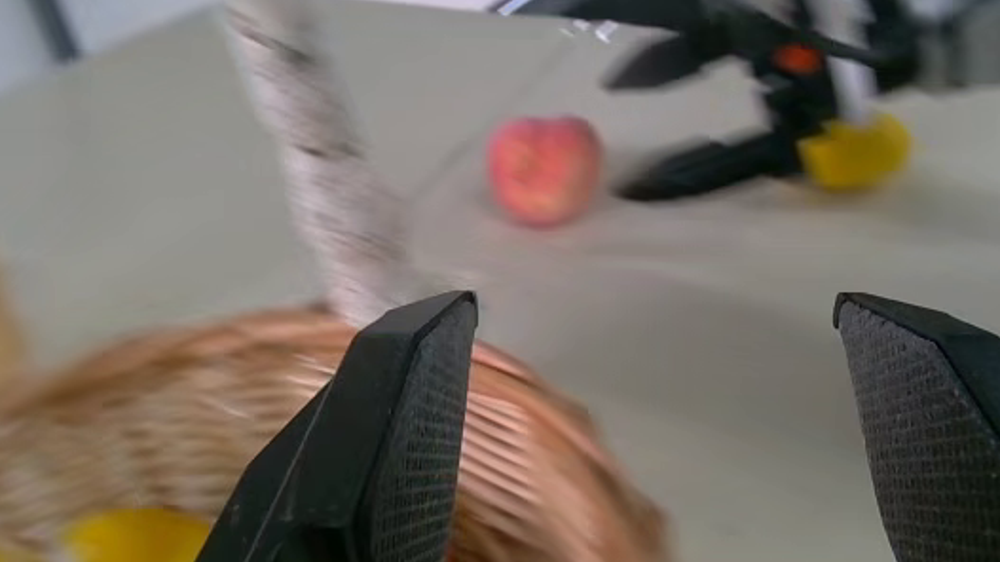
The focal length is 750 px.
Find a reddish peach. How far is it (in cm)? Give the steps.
Pixel: (543, 162)
Opposite edges: (490, 172), (600, 172)
Size in the image = 600 - 490 = 110 px
Physical size ~ 6.1 cm
Distance = focal length * physical size / size in the image = 750 * 6.1 / 110 = 41.6 cm
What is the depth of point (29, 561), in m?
0.18
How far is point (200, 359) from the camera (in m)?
0.20
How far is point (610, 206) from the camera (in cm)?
43.7
